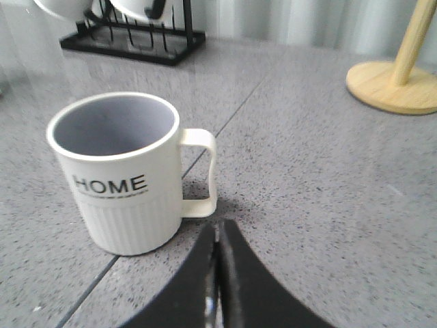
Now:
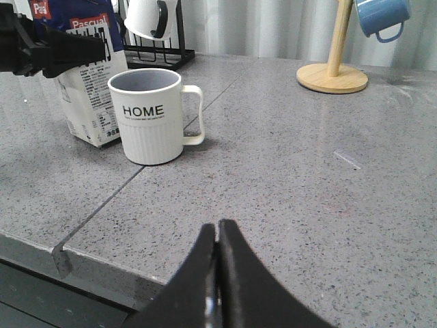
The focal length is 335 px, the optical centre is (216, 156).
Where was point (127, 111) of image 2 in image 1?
[81, 184]
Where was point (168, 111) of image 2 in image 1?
[156, 180]
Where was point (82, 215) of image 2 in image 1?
out of view
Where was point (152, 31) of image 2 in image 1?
[147, 10]
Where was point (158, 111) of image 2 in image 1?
[135, 184]
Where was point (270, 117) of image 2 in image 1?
[313, 156]
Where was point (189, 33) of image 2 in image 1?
[199, 8]
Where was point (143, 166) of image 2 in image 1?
[115, 257]
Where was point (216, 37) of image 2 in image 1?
[235, 15]
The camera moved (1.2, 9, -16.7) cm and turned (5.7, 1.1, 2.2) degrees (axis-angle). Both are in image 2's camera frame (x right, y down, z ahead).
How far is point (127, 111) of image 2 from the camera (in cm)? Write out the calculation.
Match in image 1: (81, 184)
Lens distortion: small
Without the rotation = (81, 184) rotated by (-5.7, -1.1, -2.2) degrees = (73, 224)
Disparity in y = 224 − 111 = 113 px
Pixels from centre = 224 − 156 = 68 px
Depth = (focal length × move down − pixels from centre × move ahead) ÷ disparity = (335 × 9 − 68 × (-16.7)) ÷ 113 = (3015 − (-1135.6)) ÷ 113 = 4150.6 ÷ 113 = 36.7 cm
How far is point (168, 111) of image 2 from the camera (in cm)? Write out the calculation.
Match in image 1: (156, 180)
Lens distortion: small
Without the rotation = (156, 180) rotated by (-5.7, -1.1, -2.2) degrees = (150, 216)
Disparity in y = 216 − 111 = 105 px
Pixels from centre = 216 − 156 = 60 px
Depth = (focal length × move down − pixels from centre × move ahead) ÷ disparity = (335 × 9 − 60 × (-16.7)) ÷ 105 = (3015 − (-1002)) ÷ 105 = 4017 ÷ 105 = 38.3 cm
